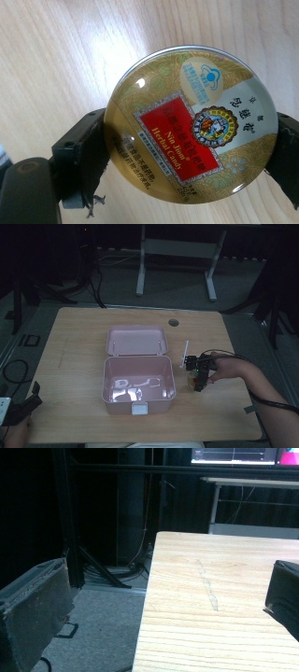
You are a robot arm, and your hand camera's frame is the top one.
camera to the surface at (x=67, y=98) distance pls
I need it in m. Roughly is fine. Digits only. 0.17
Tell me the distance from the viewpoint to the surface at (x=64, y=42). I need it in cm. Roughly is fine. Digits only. 15
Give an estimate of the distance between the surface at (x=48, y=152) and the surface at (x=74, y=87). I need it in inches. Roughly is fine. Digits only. 3
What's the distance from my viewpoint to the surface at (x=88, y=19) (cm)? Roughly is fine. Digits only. 14
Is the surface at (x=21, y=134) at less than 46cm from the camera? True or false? true
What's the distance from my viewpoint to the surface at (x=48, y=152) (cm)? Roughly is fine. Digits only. 19
